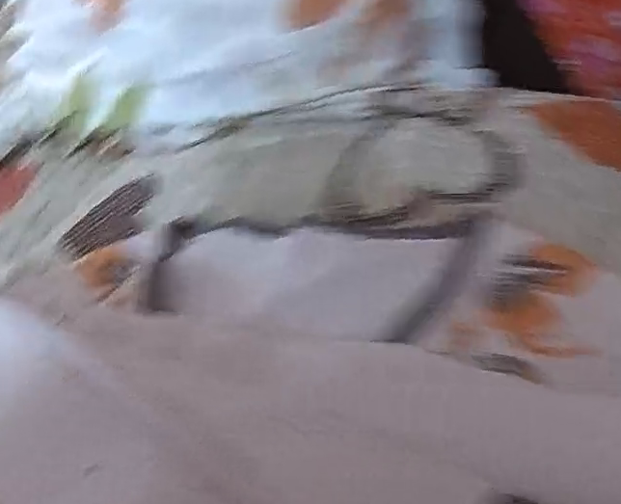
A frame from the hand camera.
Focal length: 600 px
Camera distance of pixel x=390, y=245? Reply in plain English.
In camera coordinates, pixel x=390, y=245 has a depth of 28.3 centimetres.
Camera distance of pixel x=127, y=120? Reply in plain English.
In camera coordinates, pixel x=127, y=120 has a depth of 43.0 centimetres.
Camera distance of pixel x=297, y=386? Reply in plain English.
In camera coordinates, pixel x=297, y=386 has a depth of 23.0 centimetres.
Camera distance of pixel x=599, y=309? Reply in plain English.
In camera coordinates, pixel x=599, y=309 has a depth of 22.7 centimetres.
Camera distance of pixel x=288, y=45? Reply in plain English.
In camera coordinates, pixel x=288, y=45 has a depth of 38.1 centimetres.
